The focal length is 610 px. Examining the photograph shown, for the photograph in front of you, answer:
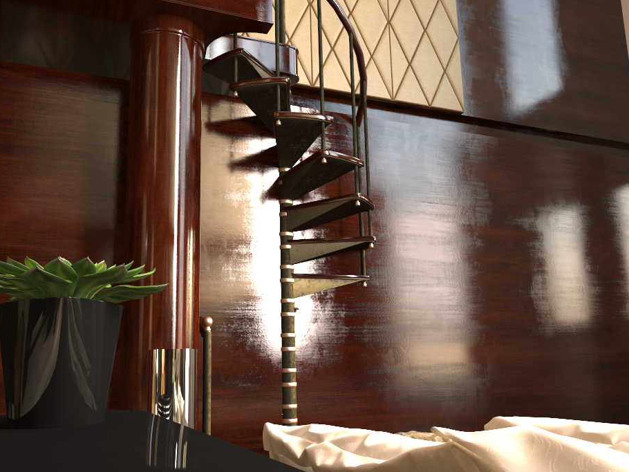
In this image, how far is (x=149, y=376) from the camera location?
116 centimetres

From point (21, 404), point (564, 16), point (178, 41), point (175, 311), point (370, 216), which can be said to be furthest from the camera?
point (564, 16)

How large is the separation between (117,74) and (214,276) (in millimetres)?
1184

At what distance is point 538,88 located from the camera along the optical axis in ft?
15.9

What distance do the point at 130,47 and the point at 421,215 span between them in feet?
5.69

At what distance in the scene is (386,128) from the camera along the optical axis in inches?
136

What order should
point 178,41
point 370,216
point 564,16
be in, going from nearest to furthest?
point 178,41, point 370,216, point 564,16

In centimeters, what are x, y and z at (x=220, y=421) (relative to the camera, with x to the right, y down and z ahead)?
(-43, 84, 277)

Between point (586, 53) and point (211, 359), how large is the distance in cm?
419

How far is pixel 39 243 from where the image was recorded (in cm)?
262

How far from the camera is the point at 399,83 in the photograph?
427cm

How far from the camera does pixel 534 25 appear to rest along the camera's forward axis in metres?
4.97

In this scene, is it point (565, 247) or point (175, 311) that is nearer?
point (175, 311)

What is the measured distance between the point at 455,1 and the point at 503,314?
252 cm

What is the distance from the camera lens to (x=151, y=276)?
2409 mm

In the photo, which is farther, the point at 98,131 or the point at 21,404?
the point at 98,131

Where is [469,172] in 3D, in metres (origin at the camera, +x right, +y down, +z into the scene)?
(0.92, -0.38, 3.64)

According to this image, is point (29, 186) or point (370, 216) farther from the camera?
point (370, 216)

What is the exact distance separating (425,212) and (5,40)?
2.26m

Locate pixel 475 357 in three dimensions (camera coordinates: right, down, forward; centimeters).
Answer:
(90, 68, 339)

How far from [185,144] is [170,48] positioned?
42 centimetres

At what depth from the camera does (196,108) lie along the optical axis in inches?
105

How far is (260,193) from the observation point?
3.07m
